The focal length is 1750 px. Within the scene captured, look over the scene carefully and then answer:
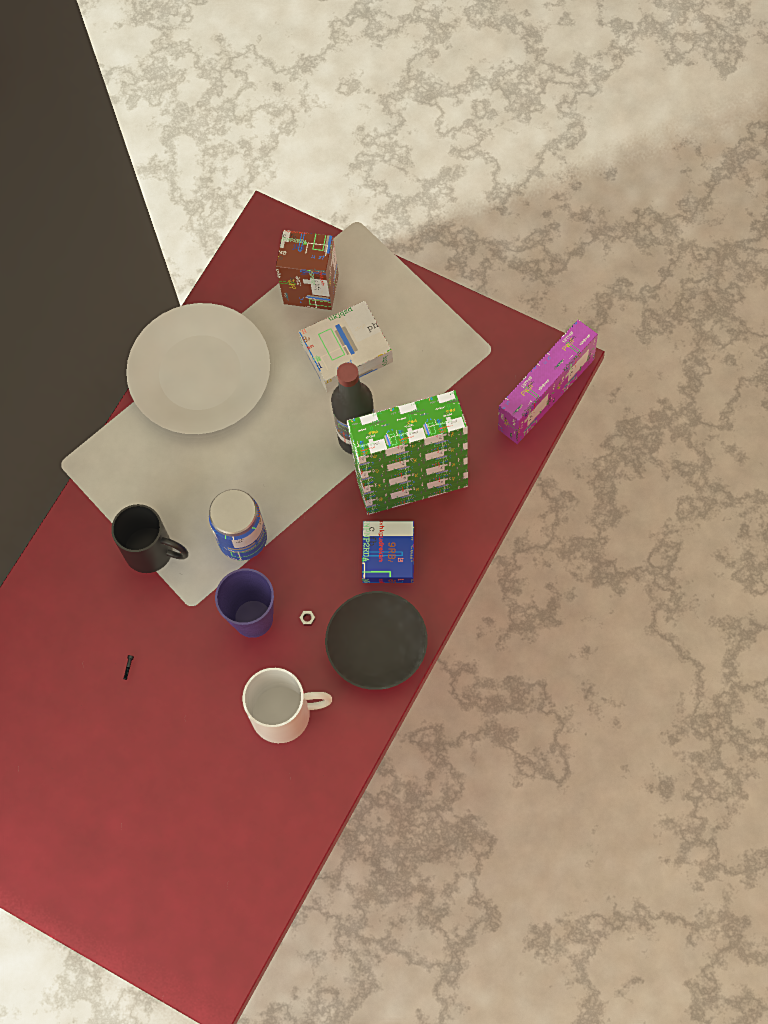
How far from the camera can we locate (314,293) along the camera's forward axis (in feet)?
8.756

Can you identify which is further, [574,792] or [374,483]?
[574,792]

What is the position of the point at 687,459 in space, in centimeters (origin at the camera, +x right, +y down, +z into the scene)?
(58.8, -10.2, 338.3)

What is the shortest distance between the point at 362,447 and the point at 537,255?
1.292 metres

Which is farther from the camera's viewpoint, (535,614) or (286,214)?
(535,614)

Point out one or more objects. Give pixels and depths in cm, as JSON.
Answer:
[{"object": "cup", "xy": [246, 601], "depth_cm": 254.8}, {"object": "bowl", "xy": [376, 640], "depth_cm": 252.0}]

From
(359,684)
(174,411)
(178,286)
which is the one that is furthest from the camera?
(178,286)

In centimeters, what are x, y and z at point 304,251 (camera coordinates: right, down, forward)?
(-11.9, -39.0, 261.3)

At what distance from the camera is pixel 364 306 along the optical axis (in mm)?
2666

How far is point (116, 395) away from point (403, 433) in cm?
114.0

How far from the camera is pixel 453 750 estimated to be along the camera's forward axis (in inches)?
126.18

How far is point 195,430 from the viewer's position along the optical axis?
2.633m

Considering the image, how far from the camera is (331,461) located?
262.5cm

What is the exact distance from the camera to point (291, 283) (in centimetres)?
265.0

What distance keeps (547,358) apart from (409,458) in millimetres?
288

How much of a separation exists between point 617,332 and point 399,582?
113.3 centimetres

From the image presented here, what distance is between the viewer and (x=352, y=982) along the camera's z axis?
10.068 ft

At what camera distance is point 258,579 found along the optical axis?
2475 mm
